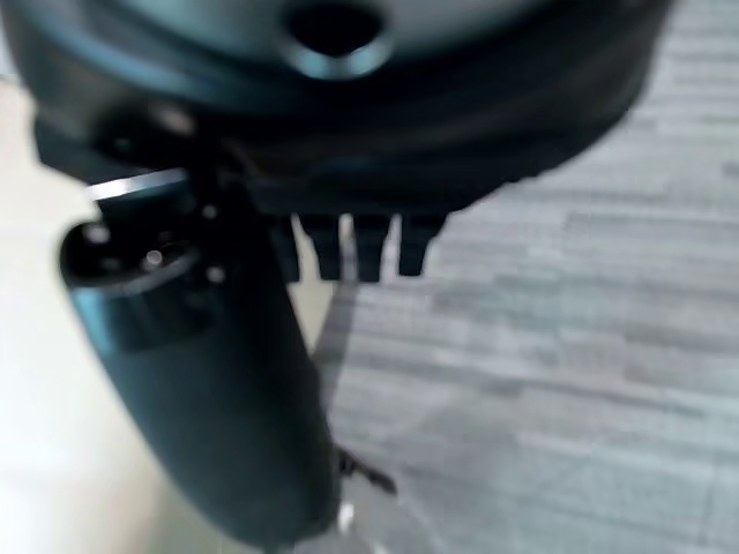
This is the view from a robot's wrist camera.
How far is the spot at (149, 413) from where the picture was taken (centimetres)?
It's about 6.3 centimetres away.
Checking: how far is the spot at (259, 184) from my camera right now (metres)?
The camera is 0.060 metres from the spot at (259, 184).
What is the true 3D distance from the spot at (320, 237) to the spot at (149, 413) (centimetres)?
The distance is about 6.0 centimetres.
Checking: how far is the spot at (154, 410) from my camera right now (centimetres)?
Somewhere near 6.3 centimetres.
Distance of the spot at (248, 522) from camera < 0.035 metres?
no
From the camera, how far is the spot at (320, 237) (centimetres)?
10.2 centimetres.
